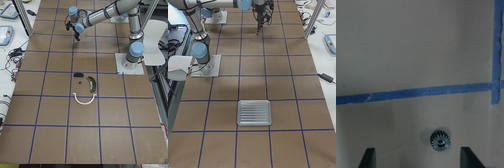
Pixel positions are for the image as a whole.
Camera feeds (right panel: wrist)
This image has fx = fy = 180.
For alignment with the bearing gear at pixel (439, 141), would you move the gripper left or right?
right
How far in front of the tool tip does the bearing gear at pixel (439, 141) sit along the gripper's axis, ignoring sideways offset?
4 cm
